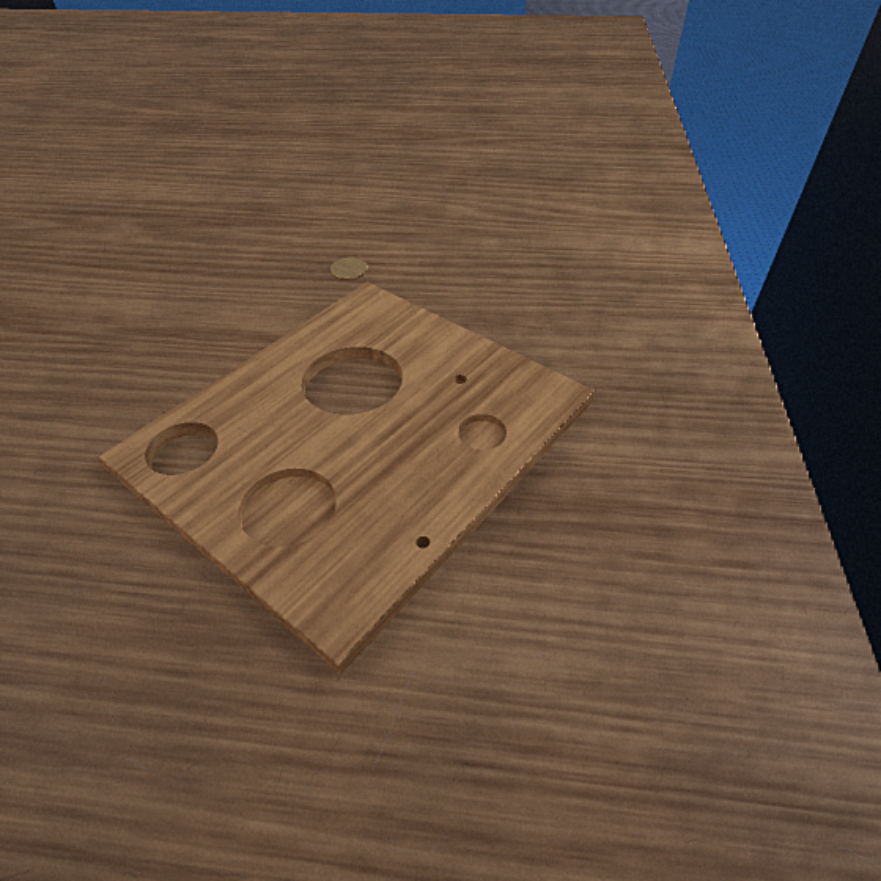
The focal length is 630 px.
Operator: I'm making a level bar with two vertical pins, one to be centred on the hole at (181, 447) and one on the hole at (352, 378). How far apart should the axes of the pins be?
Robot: 3.6 inches
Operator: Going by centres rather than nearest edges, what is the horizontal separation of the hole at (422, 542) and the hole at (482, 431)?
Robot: 2.8 inches
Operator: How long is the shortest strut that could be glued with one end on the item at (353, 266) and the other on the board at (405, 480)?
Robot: 0.7 inches
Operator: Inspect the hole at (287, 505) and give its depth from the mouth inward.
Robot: 0.2 inches
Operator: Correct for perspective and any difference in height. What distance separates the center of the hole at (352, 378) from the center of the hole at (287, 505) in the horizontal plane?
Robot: 3.4 inches
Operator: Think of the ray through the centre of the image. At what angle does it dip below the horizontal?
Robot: 47 degrees
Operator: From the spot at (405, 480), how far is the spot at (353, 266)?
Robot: 7.7 inches
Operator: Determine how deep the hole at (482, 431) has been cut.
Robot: 0.2 inches
